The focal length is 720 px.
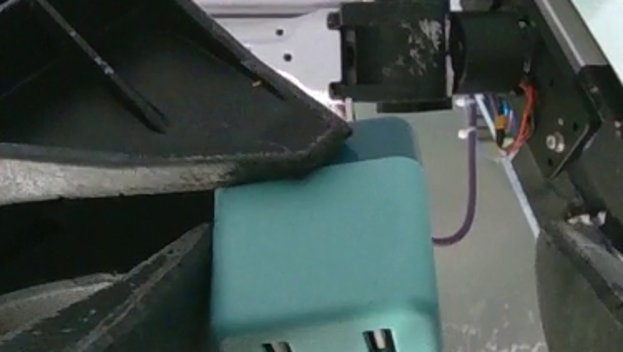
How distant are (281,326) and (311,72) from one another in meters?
0.38

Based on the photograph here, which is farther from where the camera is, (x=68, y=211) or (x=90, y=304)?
(x=68, y=211)

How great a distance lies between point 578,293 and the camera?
0.361 feet

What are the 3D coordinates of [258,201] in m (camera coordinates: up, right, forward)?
(-0.005, -0.010, 0.136)

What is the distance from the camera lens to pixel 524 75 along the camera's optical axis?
1.676 feet

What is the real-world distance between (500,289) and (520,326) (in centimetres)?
3.9

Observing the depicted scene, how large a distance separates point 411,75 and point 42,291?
32.8 cm

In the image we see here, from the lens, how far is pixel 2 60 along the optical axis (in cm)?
16.4

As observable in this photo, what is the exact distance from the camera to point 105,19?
0.17m

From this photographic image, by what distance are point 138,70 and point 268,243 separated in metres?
0.06

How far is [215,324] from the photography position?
12.6 centimetres

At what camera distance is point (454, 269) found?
0.68m

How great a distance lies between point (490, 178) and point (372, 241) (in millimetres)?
493

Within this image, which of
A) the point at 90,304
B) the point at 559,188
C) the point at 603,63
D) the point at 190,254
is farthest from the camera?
the point at 559,188

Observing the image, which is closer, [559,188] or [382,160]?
[382,160]

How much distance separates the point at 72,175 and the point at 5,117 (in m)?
0.03

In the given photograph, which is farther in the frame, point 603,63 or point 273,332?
point 603,63

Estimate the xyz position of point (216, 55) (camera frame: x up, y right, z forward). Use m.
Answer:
(0.026, -0.020, 0.157)

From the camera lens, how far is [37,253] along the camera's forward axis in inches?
7.21

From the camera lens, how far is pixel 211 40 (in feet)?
0.52

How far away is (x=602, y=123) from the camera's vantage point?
0.45 metres

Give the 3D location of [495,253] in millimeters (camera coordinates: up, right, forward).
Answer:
(-66, 158, 599)

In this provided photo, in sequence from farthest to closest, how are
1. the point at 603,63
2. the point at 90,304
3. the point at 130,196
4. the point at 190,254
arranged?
the point at 603,63
the point at 130,196
the point at 190,254
the point at 90,304
